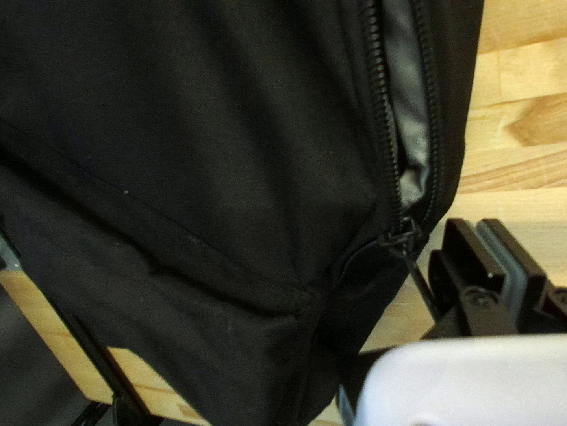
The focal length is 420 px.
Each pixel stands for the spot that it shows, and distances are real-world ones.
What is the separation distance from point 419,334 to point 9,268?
53.7 cm

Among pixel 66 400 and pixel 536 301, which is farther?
pixel 66 400

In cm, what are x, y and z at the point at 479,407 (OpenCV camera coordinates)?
(3.2, 3.2, 6.6)

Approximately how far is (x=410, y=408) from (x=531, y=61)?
217 millimetres

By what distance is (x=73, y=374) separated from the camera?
0.775 meters

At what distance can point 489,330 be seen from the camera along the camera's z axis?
0.328 feet

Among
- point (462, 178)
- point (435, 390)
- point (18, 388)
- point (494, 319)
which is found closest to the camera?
point (435, 390)

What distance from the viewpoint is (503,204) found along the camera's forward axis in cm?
26.1

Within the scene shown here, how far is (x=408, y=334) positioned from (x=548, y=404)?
30.3cm

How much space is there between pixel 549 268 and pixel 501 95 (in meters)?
0.123

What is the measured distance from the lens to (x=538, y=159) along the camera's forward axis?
23.9cm

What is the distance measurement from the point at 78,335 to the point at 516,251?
660 mm

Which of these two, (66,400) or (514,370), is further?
(66,400)

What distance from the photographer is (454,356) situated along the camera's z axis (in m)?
0.076

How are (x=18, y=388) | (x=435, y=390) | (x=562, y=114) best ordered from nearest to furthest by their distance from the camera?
1. (x=435, y=390)
2. (x=562, y=114)
3. (x=18, y=388)

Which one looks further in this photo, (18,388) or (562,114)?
(18,388)

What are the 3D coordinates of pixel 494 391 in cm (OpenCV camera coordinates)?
(3.6, 3.1, 6.9)

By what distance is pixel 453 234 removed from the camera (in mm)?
144

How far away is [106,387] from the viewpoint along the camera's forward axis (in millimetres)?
733

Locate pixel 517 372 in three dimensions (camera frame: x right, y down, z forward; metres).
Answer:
(0.042, 0.029, 0.071)

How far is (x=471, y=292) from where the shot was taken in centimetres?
11.4

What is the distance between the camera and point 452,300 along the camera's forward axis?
0.126 metres
